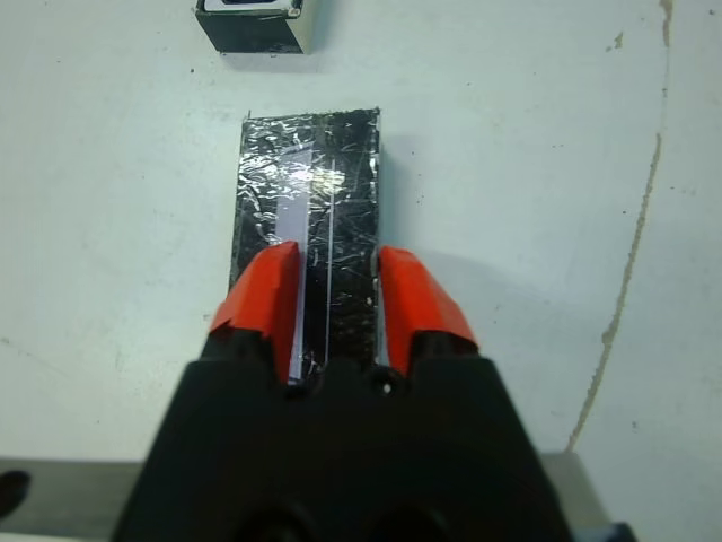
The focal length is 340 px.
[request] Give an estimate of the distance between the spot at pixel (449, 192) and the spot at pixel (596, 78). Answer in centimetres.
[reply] 8.1 cm
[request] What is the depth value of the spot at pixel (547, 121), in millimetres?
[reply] 144 mm
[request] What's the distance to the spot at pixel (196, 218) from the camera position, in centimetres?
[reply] 15.8 cm
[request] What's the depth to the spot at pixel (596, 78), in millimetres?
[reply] 144 mm
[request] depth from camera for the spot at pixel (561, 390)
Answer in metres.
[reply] 0.127 m
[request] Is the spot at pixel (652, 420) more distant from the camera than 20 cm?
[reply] no
